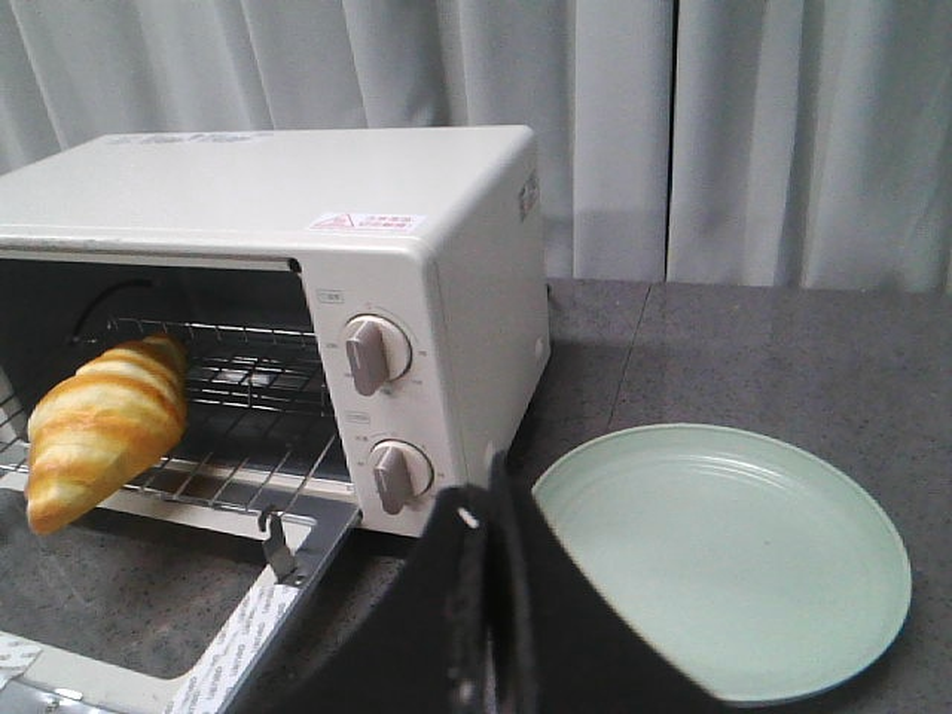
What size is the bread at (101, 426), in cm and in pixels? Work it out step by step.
True size ≈ 10.9 cm
Edge pixels: (29, 479), (185, 365)
Size in the image = √((185 - 29)² + (479 - 365)²) = 193 px
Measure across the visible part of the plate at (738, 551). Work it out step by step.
True size ≈ 18.8 cm
Edge pixels: (620, 431), (859, 670)
Size in the image = √((859 - 620)² + (670 - 431)²) = 338 px
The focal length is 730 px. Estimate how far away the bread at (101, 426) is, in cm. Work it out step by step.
Depth = focal length × true size / size in the image = 730 × 10.9 / 193 = 41.2 cm
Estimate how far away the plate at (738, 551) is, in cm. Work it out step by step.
Depth = focal length × true size / size in the image = 730 × 18.8 / 338 = 40.6 cm
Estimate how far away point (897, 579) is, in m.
0.36
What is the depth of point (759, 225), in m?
0.66
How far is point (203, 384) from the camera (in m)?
0.57
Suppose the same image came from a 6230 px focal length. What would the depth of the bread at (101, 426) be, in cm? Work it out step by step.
Depth = focal length × true size / size in the image = 6230 × 10.9 / 193 = 351.8 cm
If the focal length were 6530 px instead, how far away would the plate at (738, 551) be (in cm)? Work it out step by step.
Depth = focal length × true size / size in the image = 6530 × 18.8 / 338 = 363.2 cm
